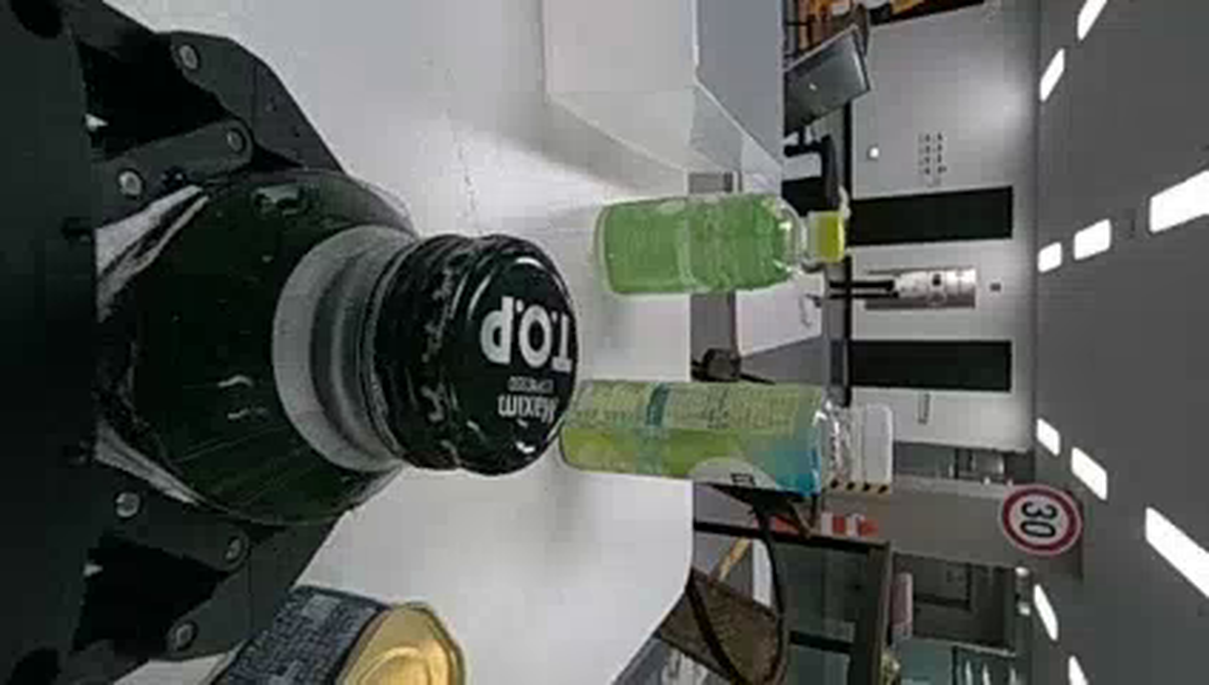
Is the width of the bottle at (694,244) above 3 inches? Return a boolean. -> False
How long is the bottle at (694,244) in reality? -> About 6.0 inches.
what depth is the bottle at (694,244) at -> About 15.1 inches.
